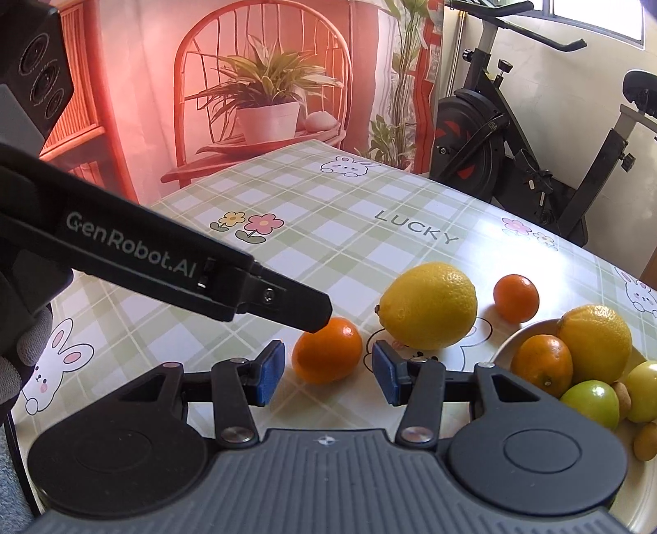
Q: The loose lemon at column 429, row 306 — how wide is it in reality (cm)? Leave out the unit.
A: 5.7
